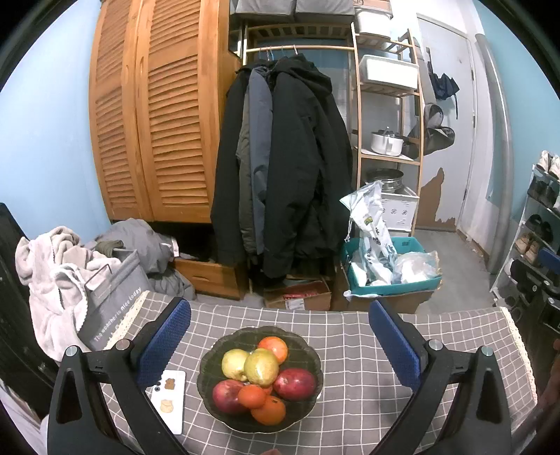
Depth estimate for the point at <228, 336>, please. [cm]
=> 42.6 centimetres
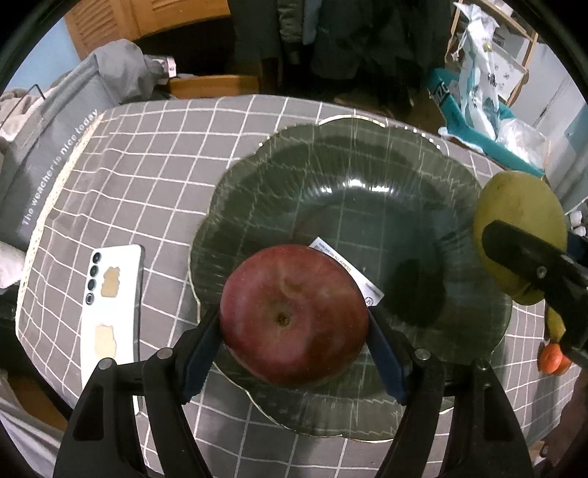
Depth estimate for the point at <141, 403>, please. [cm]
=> 12.7 centimetres
